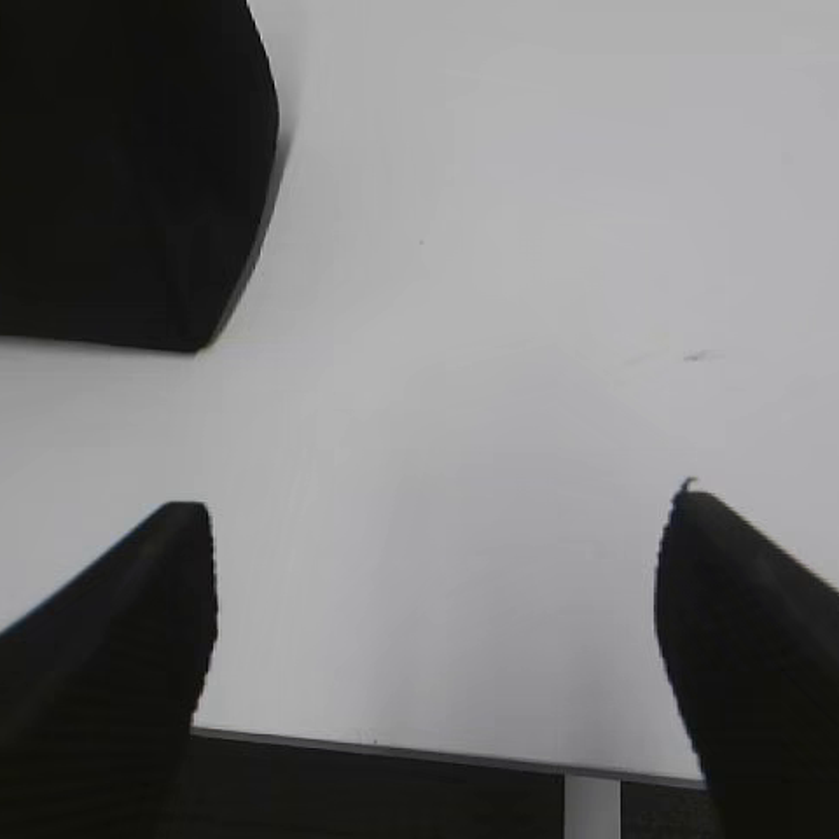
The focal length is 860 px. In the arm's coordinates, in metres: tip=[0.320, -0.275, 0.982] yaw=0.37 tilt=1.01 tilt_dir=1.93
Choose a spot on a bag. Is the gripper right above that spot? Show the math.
Bag: pixel (105, 222)
Going straight down, the gripper lands at: (422, 802)
Error right in the image ≈ -0.129 m
Error up in the image ≈ 0.202 m
Image right, in the arm's axes = (cos(yaw), sin(yaw)) = (cos(0.37), sin(0.37)) = (0.932, 0.362)
Image up, in the arm's axes = (-sin(yaw), cos(yaw)) = (-0.362, 0.932)
Move = error right * image right + error up * image up = -0.129 * (0.932, 0.362) + 0.202 * (-0.362, 0.932) = (-0.193, 0.142) m
New position = tip + move = (0.320, -0.275) + (-0.193, 0.142) = (0.127, -0.133) m
Distance to move = sqrt((-0.193)^2 + 0.142^2) = 0.240 m
Lined up (within 0.02 m)? 0.240 >= 0.02, so no
